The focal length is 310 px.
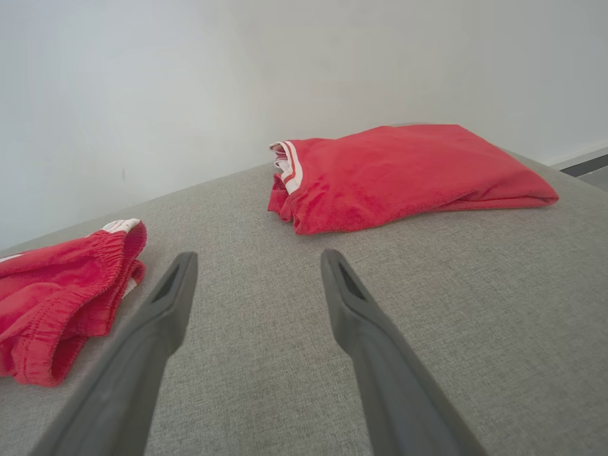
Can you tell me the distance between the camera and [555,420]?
0.135m

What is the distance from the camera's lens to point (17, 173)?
468mm

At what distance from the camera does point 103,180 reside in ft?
1.694

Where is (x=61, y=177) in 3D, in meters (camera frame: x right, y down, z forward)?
(-0.415, -0.089, 0.493)

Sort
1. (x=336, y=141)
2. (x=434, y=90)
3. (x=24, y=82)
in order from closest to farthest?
(x=336, y=141), (x=24, y=82), (x=434, y=90)

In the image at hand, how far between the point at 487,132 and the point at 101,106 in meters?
0.734

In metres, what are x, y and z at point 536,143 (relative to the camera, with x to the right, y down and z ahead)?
(0.516, -0.187, 0.745)

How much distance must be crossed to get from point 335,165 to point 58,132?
467 millimetres

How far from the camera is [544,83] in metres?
0.676

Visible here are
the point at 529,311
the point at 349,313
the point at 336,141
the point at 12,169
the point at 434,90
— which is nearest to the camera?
the point at 349,313

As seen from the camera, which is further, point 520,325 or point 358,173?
point 358,173

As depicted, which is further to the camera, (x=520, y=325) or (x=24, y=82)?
(x=24, y=82)

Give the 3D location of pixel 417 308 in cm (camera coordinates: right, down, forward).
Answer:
(6.8, 4.9, 19.1)

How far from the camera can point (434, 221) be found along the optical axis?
0.827ft

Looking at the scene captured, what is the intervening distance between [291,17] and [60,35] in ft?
1.111

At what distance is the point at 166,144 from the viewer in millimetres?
523

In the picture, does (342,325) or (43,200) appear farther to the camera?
(43,200)

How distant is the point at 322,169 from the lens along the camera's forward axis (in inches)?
11.08

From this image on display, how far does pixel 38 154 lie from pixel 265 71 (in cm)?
39.8

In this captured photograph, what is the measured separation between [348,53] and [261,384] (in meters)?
0.545

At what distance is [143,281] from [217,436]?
146 millimetres

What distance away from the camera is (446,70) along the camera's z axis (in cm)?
60.9

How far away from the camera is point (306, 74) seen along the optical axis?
0.540 meters
